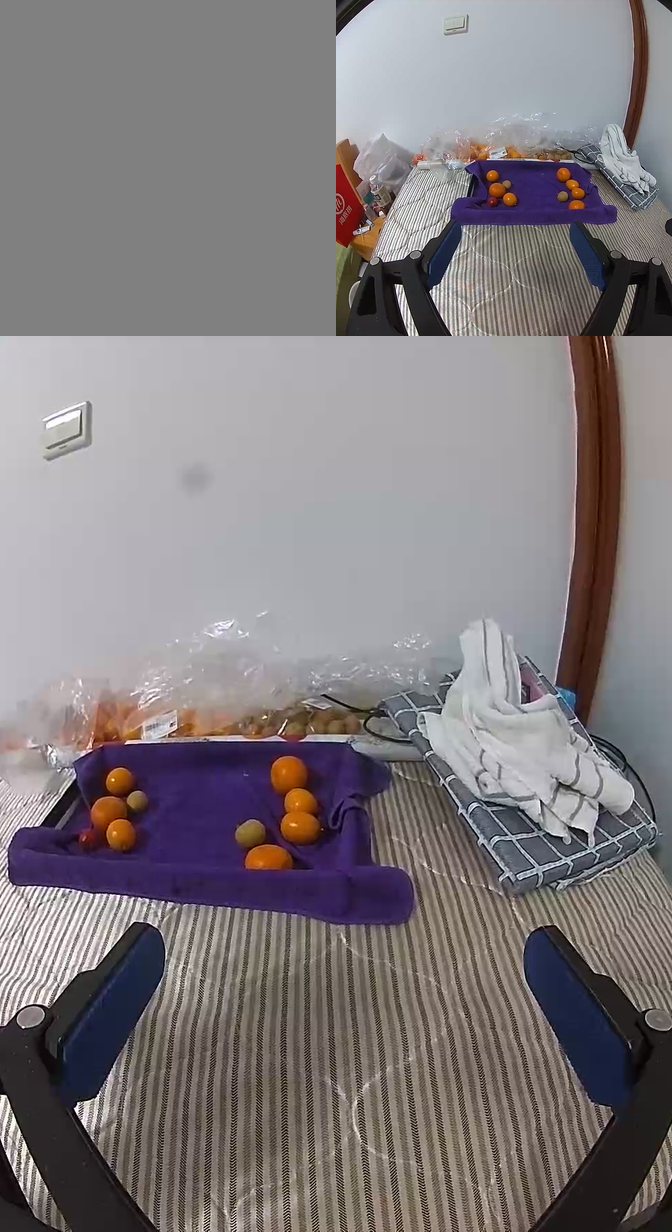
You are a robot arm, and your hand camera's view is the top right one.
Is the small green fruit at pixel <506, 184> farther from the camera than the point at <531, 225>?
yes
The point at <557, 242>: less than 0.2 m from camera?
no
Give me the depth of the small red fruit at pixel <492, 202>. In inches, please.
approximately 14.2 in
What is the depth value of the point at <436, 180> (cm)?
approximately 46.4 cm
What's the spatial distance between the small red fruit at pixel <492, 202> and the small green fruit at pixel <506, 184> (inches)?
approximately 2.9 in
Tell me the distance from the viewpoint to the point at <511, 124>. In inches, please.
approximately 21.9 in
